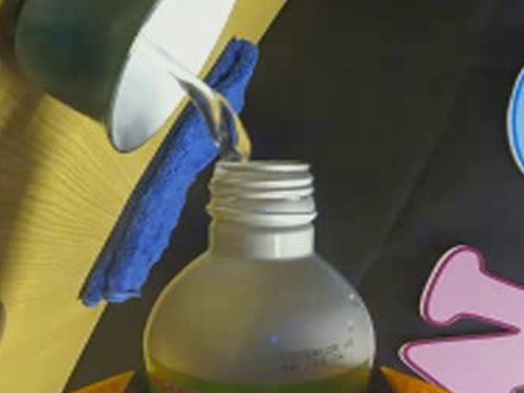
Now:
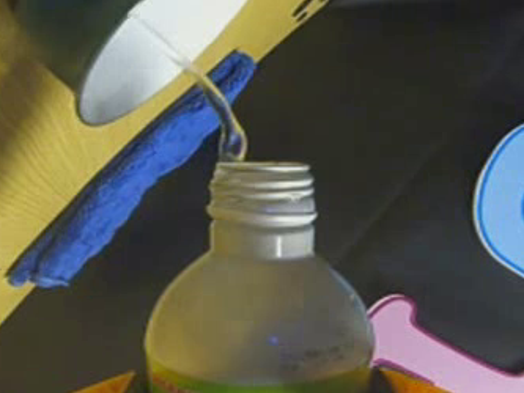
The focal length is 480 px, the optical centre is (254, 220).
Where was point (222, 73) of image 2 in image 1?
[227, 64]
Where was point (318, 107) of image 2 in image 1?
[330, 76]
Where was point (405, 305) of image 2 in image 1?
[471, 255]
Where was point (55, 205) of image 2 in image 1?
[107, 227]
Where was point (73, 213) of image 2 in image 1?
[125, 231]
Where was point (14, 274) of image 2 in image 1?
[87, 295]
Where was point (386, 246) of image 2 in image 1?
[437, 198]
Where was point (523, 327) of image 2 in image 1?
out of view
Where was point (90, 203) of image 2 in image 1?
[140, 218]
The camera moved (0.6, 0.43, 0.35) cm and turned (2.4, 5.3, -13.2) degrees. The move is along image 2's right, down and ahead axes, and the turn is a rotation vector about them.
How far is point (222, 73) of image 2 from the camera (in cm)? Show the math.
In image 1: (227, 64)
Lens distortion: too large to triangulate
Estimated depth ≈ 39.9 cm
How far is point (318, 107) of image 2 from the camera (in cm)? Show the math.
In image 1: (330, 76)
Lens distortion: too large to triangulate
Estimated depth ≈ 55.2 cm
